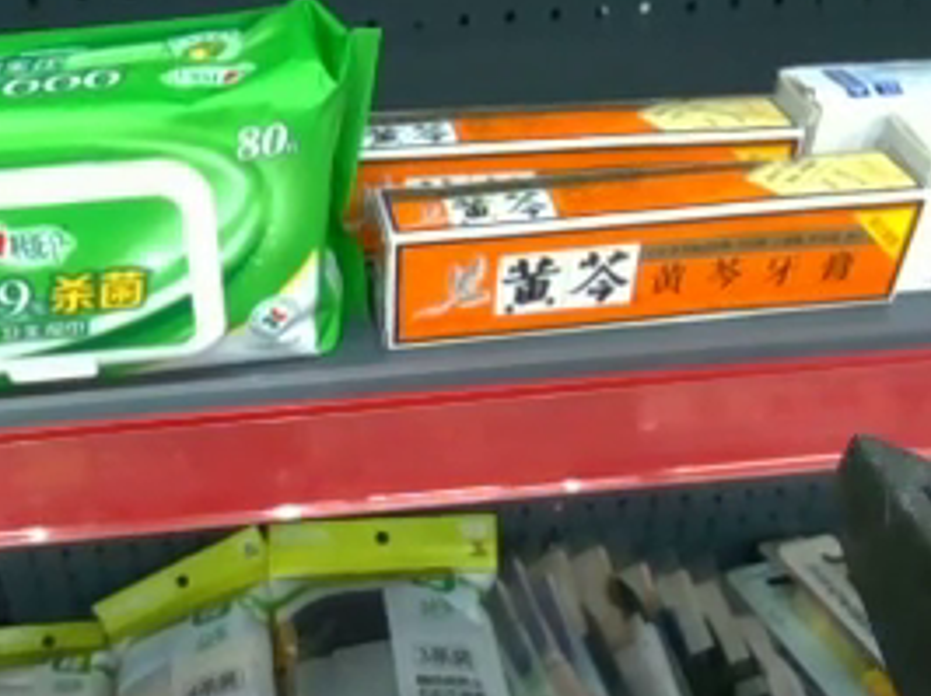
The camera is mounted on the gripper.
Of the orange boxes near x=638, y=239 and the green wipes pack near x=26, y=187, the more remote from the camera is the orange boxes.
